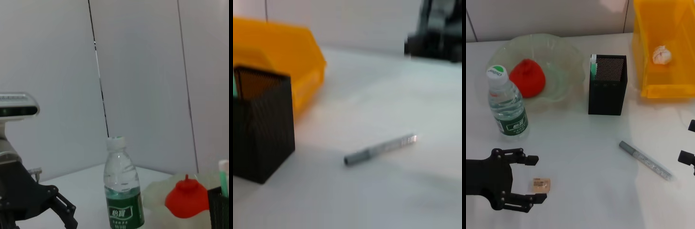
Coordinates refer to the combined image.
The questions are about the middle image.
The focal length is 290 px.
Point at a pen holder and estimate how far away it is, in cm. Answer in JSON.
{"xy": [255, 124], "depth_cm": 28.5}
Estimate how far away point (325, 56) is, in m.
0.767
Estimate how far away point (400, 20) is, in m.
0.733
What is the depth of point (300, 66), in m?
0.507
